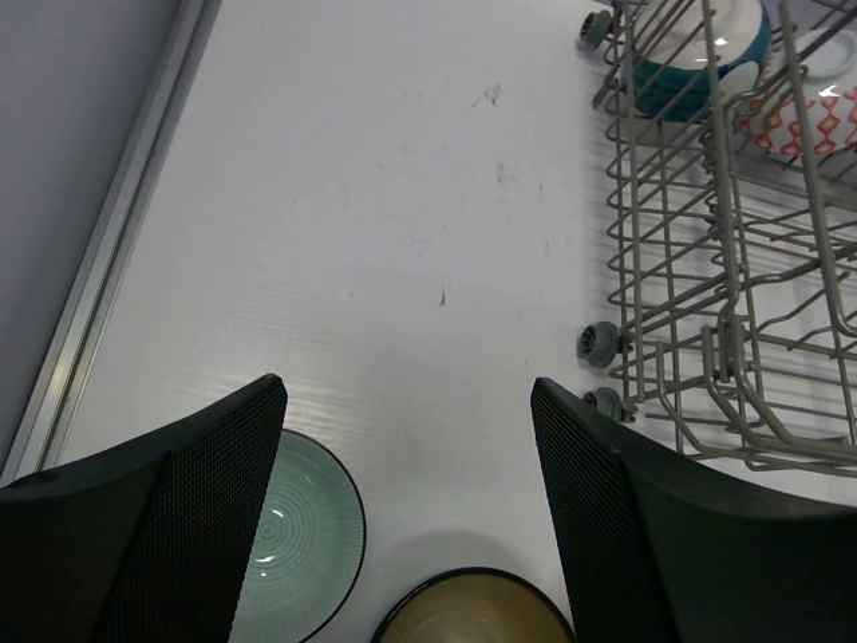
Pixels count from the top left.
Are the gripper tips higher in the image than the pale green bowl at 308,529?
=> yes
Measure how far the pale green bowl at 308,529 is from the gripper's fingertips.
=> 7.3 inches
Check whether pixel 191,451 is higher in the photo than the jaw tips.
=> no
